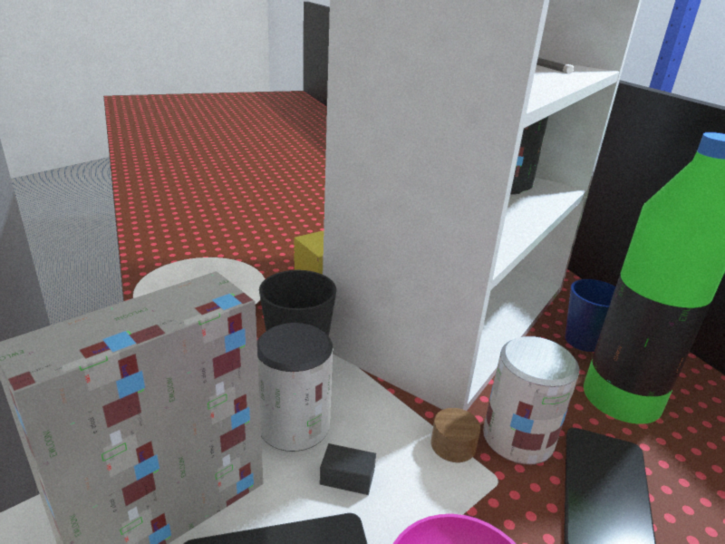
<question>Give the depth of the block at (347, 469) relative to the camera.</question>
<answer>499 mm</answer>
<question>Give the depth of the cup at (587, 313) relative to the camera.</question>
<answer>691 mm</answer>
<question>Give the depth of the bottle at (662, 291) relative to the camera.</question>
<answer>534 mm</answer>
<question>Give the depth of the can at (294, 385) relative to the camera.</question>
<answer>500 mm</answer>
